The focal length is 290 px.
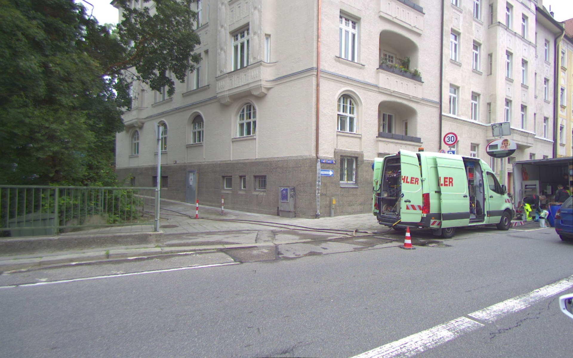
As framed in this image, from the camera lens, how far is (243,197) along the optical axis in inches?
645

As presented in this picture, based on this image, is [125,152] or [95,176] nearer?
[95,176]

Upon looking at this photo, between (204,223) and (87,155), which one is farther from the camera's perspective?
(87,155)

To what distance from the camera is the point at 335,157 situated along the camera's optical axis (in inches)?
562

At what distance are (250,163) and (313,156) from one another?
13.5ft

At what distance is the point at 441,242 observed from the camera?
311 inches

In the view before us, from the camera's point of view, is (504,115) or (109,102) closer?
(109,102)

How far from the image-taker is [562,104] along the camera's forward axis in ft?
101

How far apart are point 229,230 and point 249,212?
5372 millimetres

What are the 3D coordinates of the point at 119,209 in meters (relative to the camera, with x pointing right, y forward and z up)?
(-7.60, 13.17, -1.23)

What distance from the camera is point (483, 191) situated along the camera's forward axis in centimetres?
1029

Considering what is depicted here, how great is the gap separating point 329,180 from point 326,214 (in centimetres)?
155

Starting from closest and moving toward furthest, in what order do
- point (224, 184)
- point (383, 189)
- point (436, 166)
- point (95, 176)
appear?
point (436, 166) < point (383, 189) < point (95, 176) < point (224, 184)

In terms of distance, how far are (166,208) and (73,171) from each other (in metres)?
5.16

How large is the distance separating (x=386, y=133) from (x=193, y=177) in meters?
12.3

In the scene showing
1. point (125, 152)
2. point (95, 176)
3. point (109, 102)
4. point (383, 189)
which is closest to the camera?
point (383, 189)

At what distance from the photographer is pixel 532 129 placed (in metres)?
27.1

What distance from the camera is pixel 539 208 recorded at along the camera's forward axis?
1221cm

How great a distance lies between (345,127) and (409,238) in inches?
343

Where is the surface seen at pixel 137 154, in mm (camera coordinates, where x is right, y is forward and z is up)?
(-13047, 25386, 2247)

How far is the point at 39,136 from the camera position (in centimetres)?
951

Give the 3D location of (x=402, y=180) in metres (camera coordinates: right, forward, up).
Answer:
(3.19, 8.27, 0.02)

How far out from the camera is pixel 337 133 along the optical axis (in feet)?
47.4
